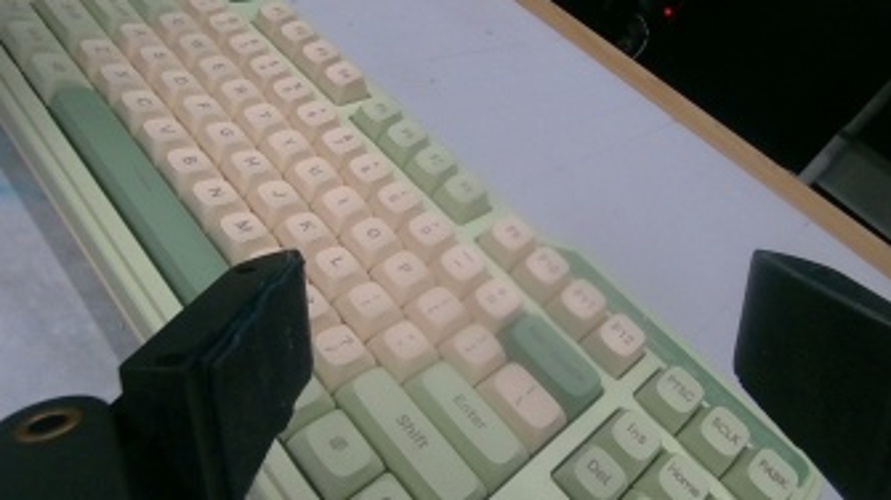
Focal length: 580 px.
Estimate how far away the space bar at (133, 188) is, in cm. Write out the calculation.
Physical size ≈ 1.7 cm
Opposite edges: (111, 204), (155, 173)
Apparent size = √((155 − 111)² + (204 − 173)²) = 54 px
Distance = focal length × physical size / apparent size = 580 × 1.7 / 54 = 18.3 cm
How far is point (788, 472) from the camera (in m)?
0.186
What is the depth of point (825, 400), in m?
0.080
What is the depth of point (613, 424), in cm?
18.4
